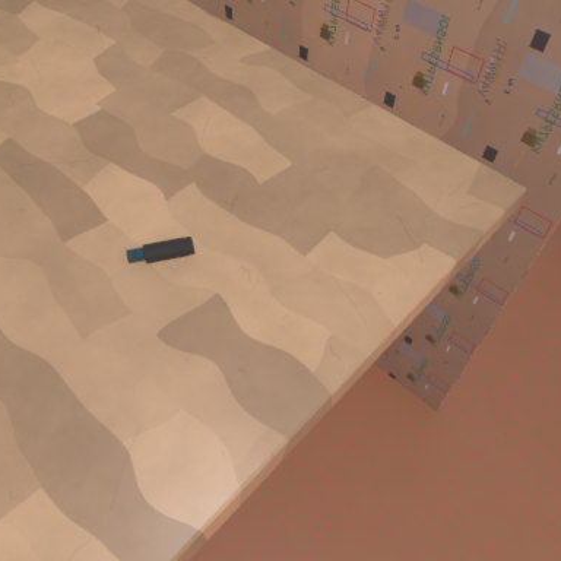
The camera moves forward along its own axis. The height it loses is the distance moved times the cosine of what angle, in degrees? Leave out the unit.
36
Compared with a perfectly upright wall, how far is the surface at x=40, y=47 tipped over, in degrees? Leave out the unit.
90
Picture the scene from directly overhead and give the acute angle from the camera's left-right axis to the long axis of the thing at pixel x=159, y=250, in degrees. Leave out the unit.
16
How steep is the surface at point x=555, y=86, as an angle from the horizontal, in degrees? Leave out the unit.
90
